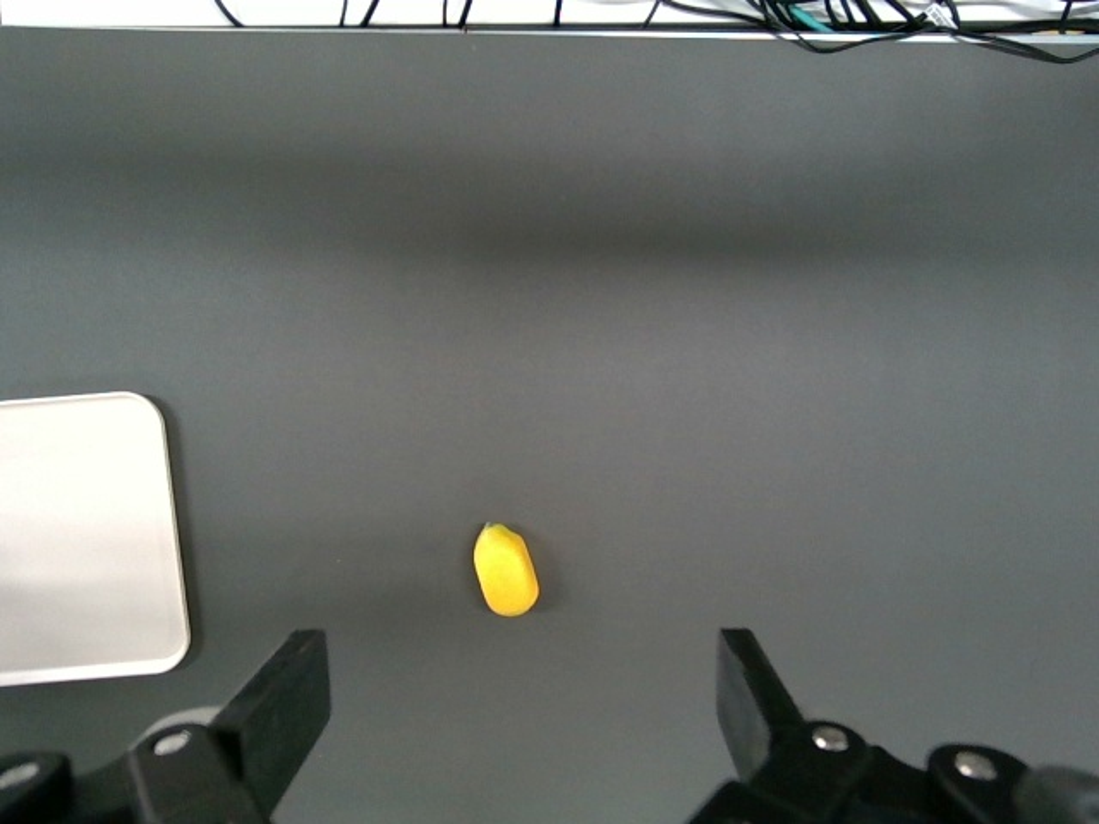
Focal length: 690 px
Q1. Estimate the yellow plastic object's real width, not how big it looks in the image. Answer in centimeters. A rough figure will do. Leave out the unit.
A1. 5

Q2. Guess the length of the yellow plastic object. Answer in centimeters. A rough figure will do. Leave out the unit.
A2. 8

